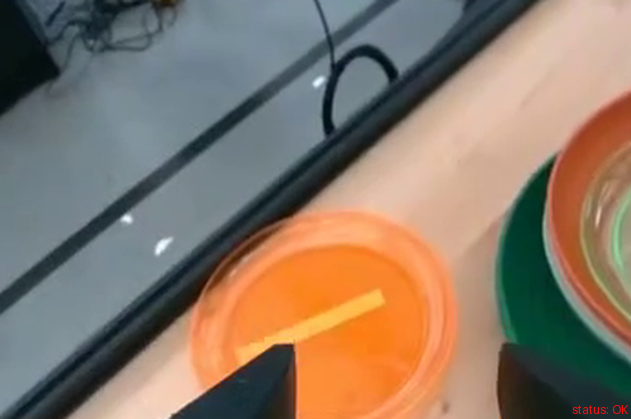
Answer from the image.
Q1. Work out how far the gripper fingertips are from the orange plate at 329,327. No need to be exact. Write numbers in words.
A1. Two hundred forty-two millimetres

